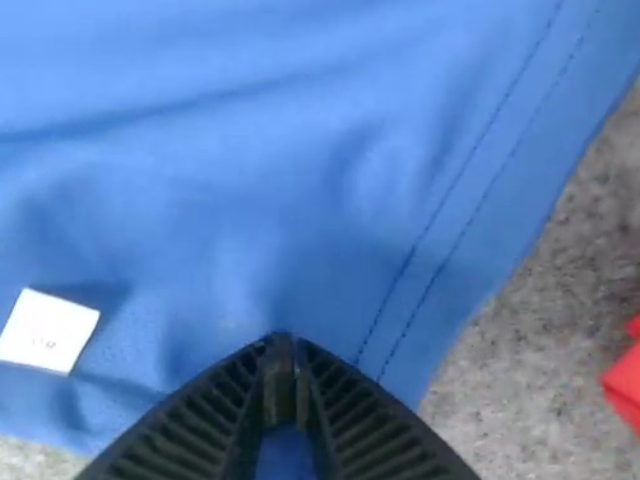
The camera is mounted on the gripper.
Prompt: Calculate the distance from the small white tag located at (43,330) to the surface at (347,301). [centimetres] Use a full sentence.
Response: The surface at (347,301) lies at a distance from the small white tag located at (43,330) of about 6.4 centimetres.

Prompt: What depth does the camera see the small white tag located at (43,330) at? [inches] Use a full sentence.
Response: The z-distance from the camera to the small white tag located at (43,330) is 4.8 inches.

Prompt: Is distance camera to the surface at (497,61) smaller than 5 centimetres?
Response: no

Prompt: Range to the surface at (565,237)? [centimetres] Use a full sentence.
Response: The depth of the surface at (565,237) is 12.3 centimetres.

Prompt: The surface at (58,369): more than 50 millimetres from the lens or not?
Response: yes

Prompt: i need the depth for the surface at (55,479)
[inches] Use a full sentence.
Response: The camera is separated from the surface at (55,479) by 5.5 inches.

